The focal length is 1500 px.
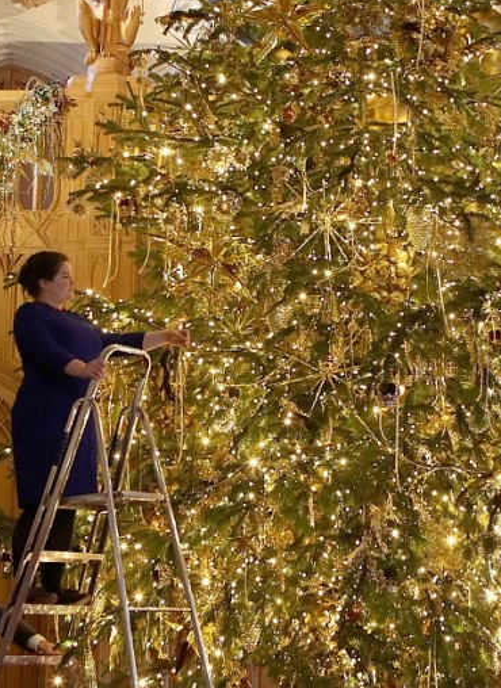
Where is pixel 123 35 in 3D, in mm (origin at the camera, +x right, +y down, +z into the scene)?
(-714, -1738, 8426)

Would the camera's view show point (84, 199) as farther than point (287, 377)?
Yes

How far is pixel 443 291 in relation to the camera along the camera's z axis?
16.7ft

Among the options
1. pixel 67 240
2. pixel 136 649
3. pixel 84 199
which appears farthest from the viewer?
pixel 67 240

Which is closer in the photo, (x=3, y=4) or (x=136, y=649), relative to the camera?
(x=136, y=649)

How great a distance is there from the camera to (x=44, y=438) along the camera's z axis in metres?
4.47

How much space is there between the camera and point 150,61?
10.2m

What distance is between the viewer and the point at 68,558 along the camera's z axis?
421 centimetres

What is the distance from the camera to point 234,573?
5163mm

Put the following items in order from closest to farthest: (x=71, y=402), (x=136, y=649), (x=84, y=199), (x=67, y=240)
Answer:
(x=71, y=402) < (x=136, y=649) < (x=84, y=199) < (x=67, y=240)

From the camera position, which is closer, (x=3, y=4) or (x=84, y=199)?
(x=84, y=199)

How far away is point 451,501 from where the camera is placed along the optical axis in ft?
16.5

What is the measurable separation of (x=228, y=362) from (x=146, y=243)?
3.80 ft

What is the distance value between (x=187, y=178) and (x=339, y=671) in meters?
1.90

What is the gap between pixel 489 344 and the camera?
16.8 feet

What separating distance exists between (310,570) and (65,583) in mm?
1177

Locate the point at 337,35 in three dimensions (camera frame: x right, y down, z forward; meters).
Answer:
(0.31, -1.11, 5.33)

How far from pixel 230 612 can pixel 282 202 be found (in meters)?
1.43

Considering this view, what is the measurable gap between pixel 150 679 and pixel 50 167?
3.73m

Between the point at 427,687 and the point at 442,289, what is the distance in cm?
130

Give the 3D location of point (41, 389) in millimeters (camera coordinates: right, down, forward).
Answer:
(-619, 133, 4494)

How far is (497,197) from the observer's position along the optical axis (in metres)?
5.21

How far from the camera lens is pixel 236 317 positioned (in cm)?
545
